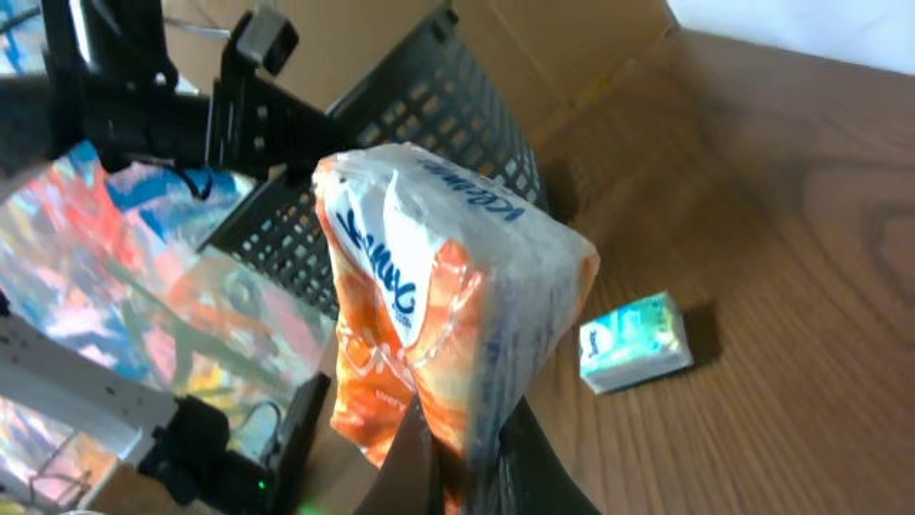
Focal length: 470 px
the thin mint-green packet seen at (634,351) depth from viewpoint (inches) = 12
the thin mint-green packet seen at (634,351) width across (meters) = 0.05
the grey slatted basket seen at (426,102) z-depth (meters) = 0.48
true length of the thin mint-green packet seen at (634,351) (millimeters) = 75
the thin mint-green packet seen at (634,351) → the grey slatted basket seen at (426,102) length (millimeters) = 318
